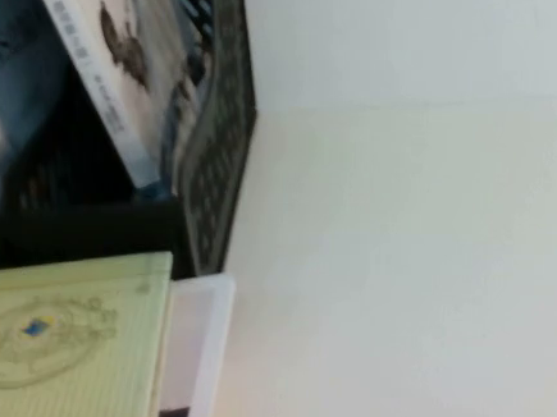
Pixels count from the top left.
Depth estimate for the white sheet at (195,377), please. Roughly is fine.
13 in.
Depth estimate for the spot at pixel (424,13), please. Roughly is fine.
21 in.
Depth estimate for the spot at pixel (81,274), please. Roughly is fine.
14 in.
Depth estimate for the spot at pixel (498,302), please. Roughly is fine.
16 in.
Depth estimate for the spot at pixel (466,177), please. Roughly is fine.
20 in.
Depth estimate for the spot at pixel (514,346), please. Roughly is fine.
15 in.
